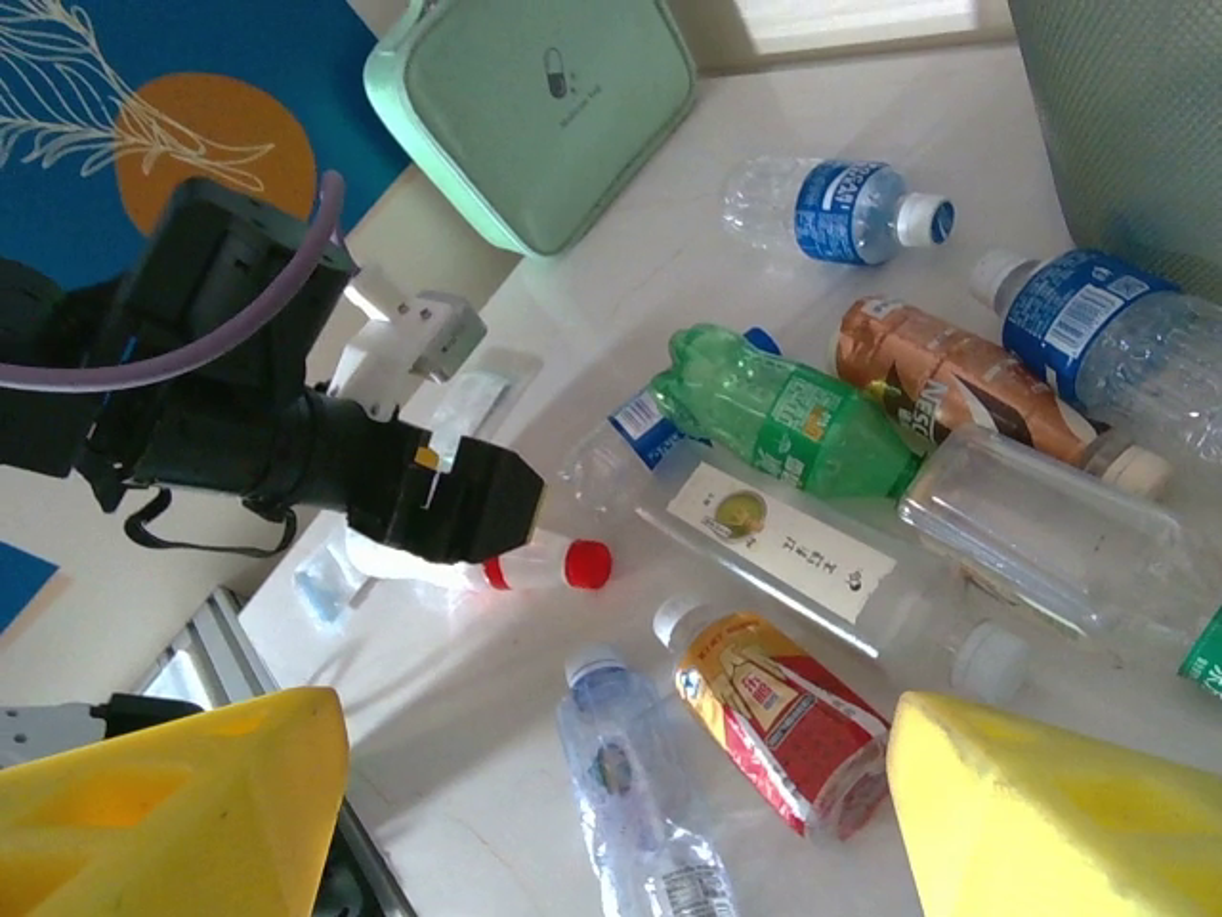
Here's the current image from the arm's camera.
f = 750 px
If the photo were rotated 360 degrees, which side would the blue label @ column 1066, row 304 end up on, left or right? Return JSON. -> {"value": "right"}
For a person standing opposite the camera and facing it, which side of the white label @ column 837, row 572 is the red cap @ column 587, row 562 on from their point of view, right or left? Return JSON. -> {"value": "right"}
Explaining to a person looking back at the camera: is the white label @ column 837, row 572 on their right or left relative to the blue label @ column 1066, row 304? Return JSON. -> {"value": "right"}
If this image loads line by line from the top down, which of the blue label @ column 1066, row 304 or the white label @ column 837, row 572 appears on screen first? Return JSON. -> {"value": "the blue label"}
